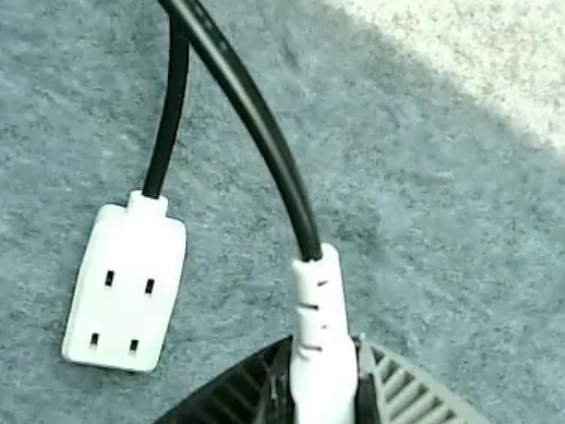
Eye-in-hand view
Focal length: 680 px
- open gripper how much for the white socket located at column 126, row 283? Round it.
- around 0.03 m
- Which is nearer to us in this shot, the white socket located at column 126, row 283 or the white plug located at column 321, row 408?
- the white plug
